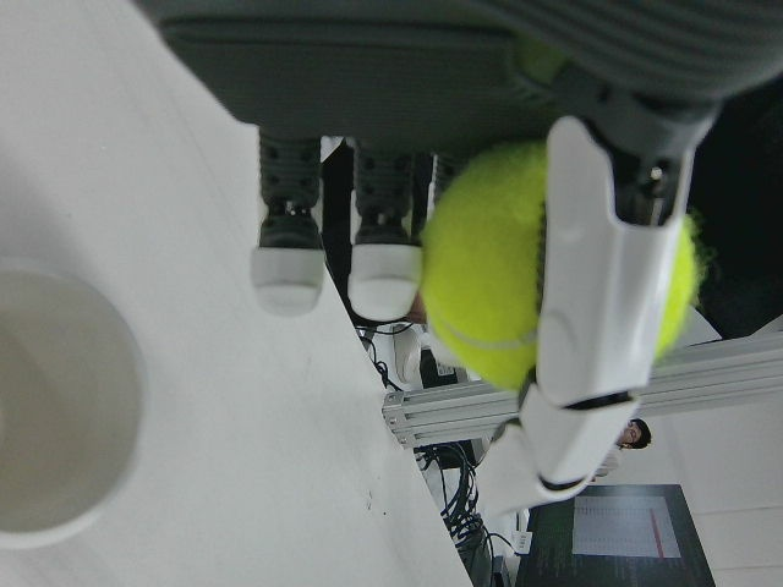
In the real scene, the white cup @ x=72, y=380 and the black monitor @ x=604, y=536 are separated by 1103 mm, point to point.
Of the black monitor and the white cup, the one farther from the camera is the black monitor.
